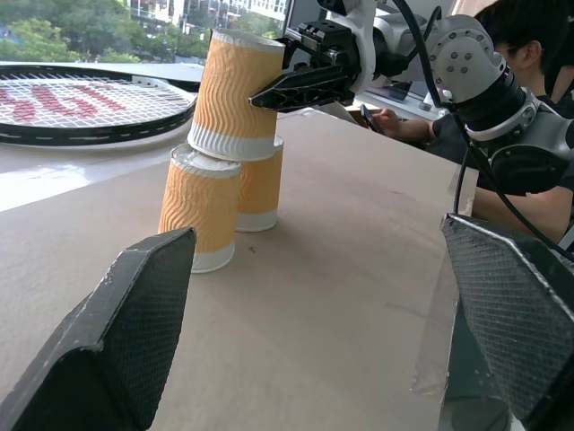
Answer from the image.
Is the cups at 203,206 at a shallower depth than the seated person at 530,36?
yes

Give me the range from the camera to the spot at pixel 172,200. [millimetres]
~241 millimetres

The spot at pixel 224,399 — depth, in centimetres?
~17.5 centimetres

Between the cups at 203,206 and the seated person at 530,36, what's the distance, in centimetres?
~98.4 centimetres

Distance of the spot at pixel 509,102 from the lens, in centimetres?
~32.8 centimetres

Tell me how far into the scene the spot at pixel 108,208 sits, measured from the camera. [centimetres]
~28.4 centimetres

